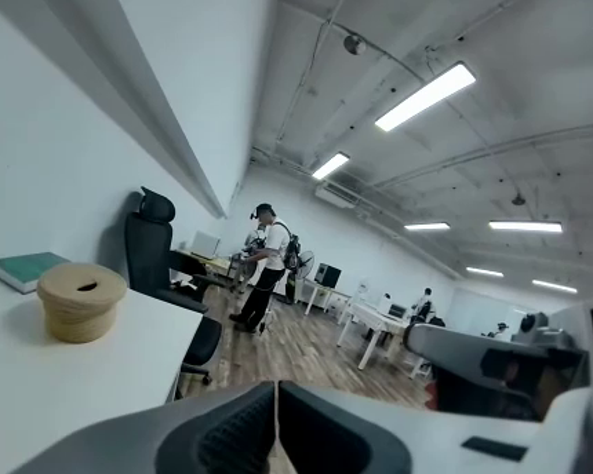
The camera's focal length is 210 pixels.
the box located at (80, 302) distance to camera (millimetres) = 238
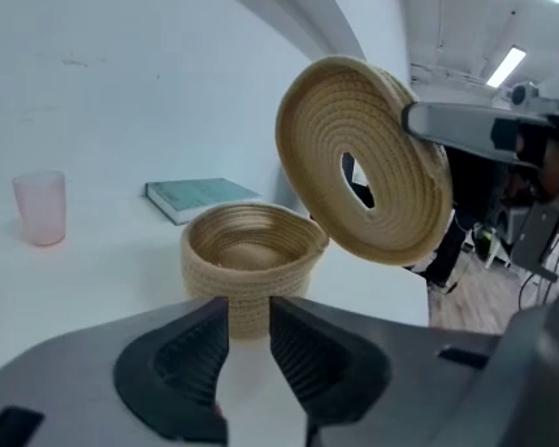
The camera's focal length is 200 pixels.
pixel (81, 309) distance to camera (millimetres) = 139
